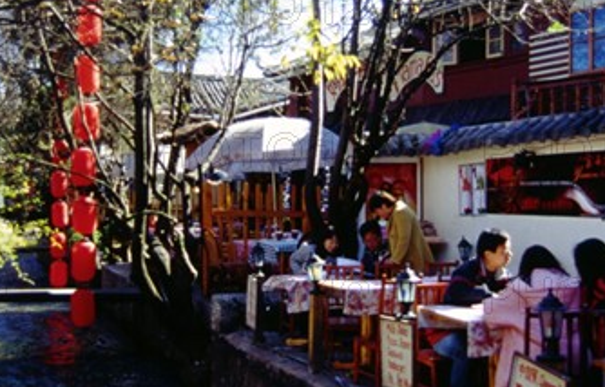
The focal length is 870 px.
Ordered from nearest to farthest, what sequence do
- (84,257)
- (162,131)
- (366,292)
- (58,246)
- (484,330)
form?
1. (484,330)
2. (366,292)
3. (84,257)
4. (58,246)
5. (162,131)

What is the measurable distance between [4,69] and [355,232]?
6.24m

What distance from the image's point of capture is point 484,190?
57.1ft

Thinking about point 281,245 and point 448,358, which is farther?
point 281,245

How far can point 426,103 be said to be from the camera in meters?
20.4

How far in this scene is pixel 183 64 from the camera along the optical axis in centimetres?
1349

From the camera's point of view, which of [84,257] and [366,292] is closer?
[366,292]

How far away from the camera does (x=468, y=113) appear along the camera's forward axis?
18.7 m

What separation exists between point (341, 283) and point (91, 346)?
791 cm

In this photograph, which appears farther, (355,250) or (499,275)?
(355,250)

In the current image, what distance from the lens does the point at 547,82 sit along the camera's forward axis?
51.5ft

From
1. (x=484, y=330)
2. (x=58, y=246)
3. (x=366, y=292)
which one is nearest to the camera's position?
(x=484, y=330)

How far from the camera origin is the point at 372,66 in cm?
1207

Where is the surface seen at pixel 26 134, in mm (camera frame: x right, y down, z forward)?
(-5801, -1237, 18249)

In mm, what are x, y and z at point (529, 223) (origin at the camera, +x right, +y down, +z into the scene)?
(4227, 555, 16210)

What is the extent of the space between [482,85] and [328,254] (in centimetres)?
859

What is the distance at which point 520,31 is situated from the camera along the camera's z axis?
1762cm

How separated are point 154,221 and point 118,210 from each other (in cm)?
249

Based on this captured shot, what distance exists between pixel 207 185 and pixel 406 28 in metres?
4.06

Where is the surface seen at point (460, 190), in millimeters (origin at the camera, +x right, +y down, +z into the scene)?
(3311, -57, 18202)

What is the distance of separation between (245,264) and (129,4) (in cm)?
545

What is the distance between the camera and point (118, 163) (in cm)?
1901

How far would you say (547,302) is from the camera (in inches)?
223
